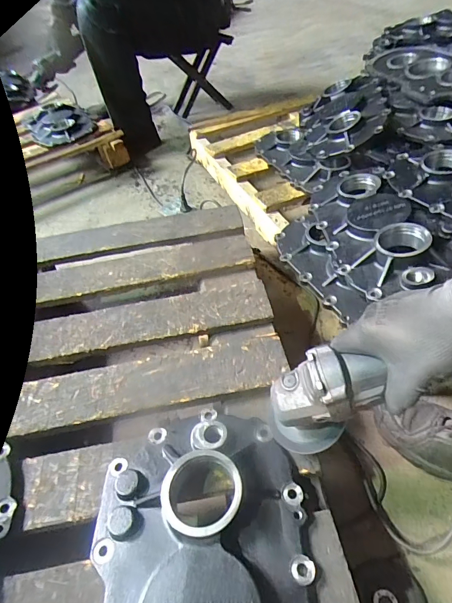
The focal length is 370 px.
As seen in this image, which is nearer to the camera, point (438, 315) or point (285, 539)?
point (438, 315)

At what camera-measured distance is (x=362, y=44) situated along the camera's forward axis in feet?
6.91

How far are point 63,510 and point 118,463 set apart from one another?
0.252ft

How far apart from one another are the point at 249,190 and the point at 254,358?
56.7cm

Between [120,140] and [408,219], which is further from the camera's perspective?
[120,140]

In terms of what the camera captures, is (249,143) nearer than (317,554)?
No

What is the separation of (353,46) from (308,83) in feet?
1.89

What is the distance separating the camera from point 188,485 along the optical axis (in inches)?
17.59

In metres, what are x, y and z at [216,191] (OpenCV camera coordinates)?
(-0.028, -0.338, 1.145)

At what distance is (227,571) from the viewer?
354mm

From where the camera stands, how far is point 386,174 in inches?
29.52

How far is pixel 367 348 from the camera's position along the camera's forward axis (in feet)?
1.19

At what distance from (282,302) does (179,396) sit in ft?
1.21

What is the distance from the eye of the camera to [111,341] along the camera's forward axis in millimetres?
602

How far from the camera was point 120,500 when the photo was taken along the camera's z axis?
0.42m

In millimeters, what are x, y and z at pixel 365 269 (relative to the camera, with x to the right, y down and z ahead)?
(237, -54, 634)

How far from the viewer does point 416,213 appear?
2.215ft

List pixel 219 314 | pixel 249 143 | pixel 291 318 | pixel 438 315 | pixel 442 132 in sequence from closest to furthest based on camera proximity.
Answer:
pixel 438 315, pixel 219 314, pixel 291 318, pixel 442 132, pixel 249 143

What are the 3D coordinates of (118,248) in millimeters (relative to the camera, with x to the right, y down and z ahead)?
(-224, -110, 770)

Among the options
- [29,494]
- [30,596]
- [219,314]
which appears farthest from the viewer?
[219,314]

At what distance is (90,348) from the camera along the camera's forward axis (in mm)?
598

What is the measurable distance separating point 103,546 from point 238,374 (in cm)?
25.9

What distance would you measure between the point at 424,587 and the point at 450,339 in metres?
0.37
